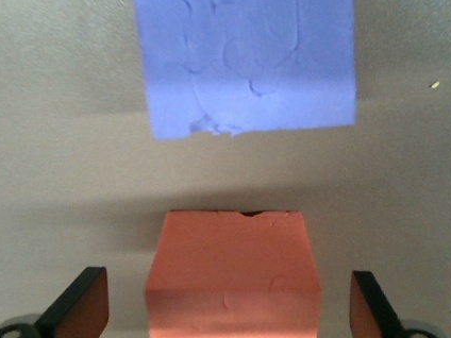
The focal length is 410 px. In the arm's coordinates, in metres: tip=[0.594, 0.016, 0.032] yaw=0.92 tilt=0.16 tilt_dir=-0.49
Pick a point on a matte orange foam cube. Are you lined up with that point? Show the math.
Matte orange foam cube: pixel (232, 294)
Spot straight below the gripper: (229, 294)
Gap right in the picture ≈ 0.002 m
Gap up in the picture ≈ 0.014 m
Picture right, in the arm's axes = (cos(yaw), sin(yaw)) = (cos(0.92), sin(0.92)) = (0.606, 0.796)
Picture up, in the arm's axes = (-sin(yaw), cos(yaw)) = (-0.796, 0.606)
Move = gap right × picture right + gap up × picture up = 0.002 × (0.606, 0.796) + 0.014 × (-0.796, 0.606) = (-0.010, 0.010) m
New position = tip + move = (0.594, 0.016) + (-0.010, 0.010) = (0.584, 0.026) m
Length of the move = √((-0.010)² + 0.010²) = 0.014 m
Lined up (within 0.02 m)? 0.014 < 0.02, so yes
